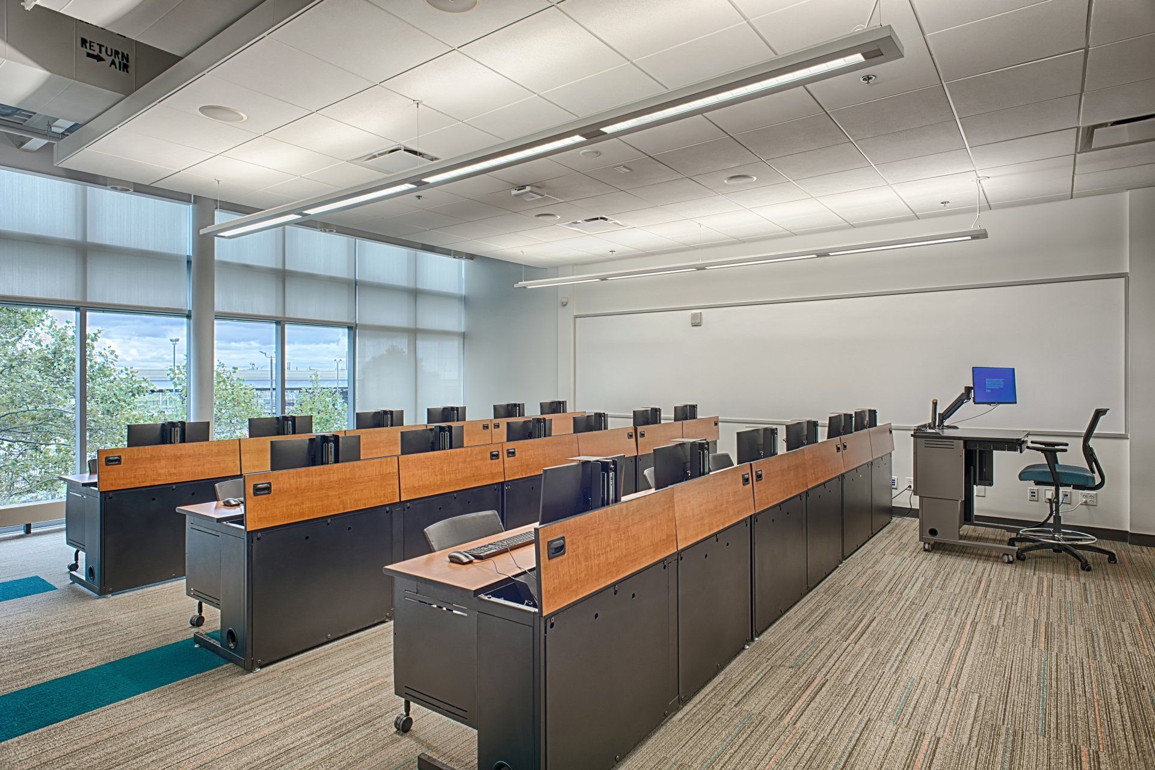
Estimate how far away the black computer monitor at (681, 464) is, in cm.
335.0
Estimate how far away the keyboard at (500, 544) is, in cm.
277.9
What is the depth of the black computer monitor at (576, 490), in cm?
270.3
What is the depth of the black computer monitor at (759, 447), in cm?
404.7
